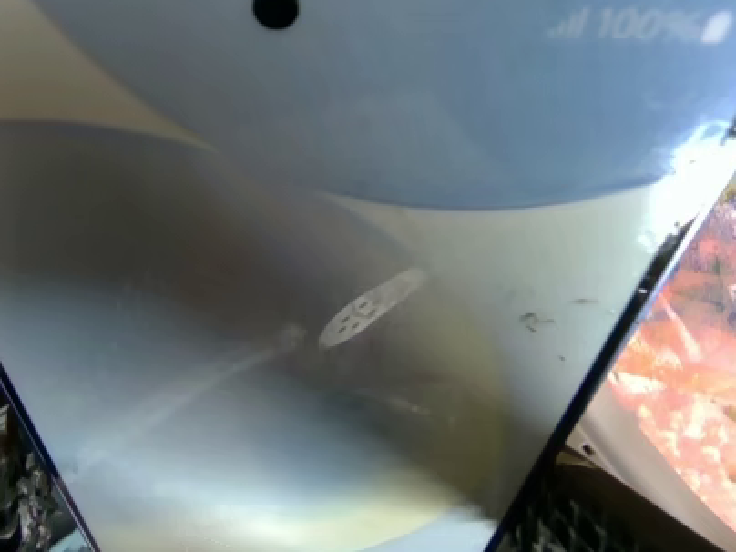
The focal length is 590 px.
- Tell me how the hand must move, in its own frame, to be at the phone at column 310, row 168. Roughly is fine.
- 3 millimeters right / 54 millimeters up / 15 millimeters back
